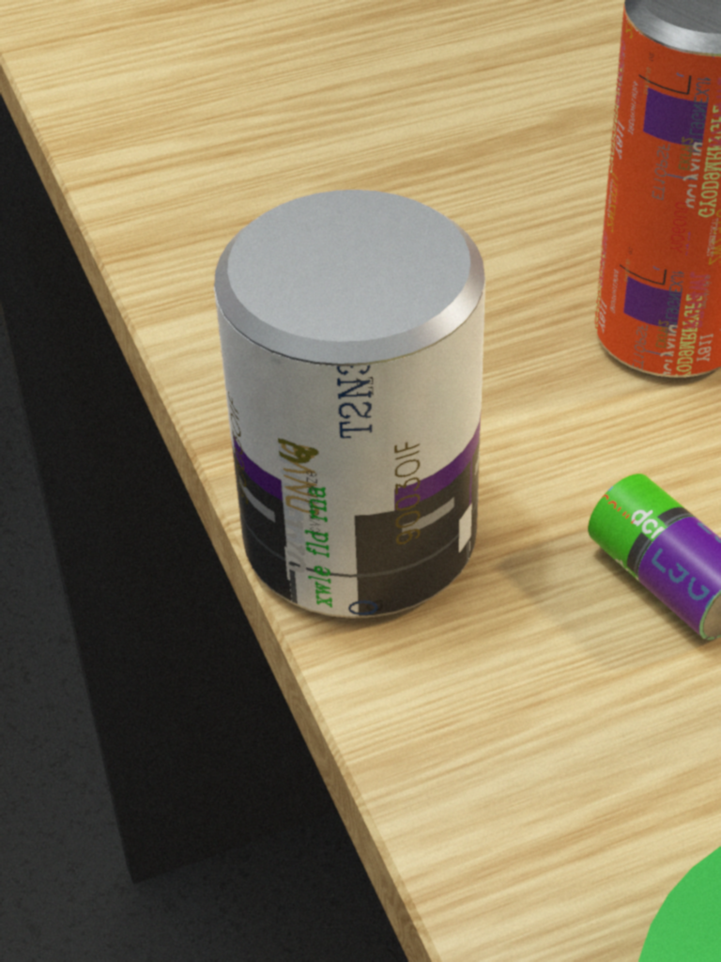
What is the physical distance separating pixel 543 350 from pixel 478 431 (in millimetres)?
114

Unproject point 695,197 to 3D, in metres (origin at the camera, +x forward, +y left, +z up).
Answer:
(0.532, -0.104, 0.088)

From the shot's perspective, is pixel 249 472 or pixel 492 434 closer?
pixel 249 472

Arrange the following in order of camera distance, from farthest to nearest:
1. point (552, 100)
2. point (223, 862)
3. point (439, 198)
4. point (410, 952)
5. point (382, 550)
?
1. point (223, 862)
2. point (552, 100)
3. point (439, 198)
4. point (382, 550)
5. point (410, 952)

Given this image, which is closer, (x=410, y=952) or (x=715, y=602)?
(x=410, y=952)

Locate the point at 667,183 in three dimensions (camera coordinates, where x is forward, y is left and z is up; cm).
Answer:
(53.1, -9.5, 9.2)

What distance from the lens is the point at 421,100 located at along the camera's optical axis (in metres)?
0.715

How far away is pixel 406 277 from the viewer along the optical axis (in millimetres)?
459

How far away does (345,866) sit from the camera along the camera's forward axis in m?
1.447

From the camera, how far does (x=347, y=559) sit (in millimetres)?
495

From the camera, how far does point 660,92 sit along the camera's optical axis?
511 millimetres

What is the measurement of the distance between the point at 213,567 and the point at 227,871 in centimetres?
35.6

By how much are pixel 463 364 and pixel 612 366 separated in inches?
5.76

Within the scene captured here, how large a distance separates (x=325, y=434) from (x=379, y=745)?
93 millimetres

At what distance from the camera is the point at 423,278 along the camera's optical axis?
1.504 ft

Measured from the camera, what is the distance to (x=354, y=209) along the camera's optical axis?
1.577ft

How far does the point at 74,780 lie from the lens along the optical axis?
151.6cm
